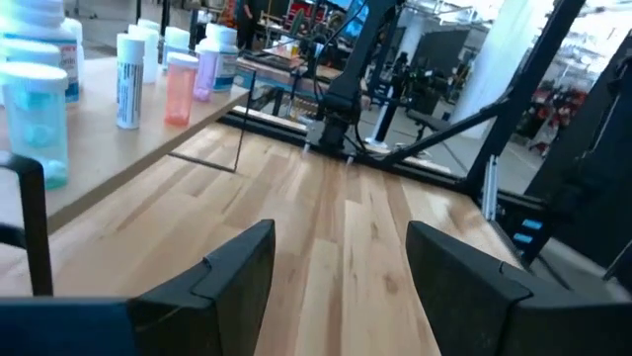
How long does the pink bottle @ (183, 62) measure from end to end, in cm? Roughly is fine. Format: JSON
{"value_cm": 6}

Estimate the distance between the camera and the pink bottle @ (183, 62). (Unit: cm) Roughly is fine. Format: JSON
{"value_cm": 27}

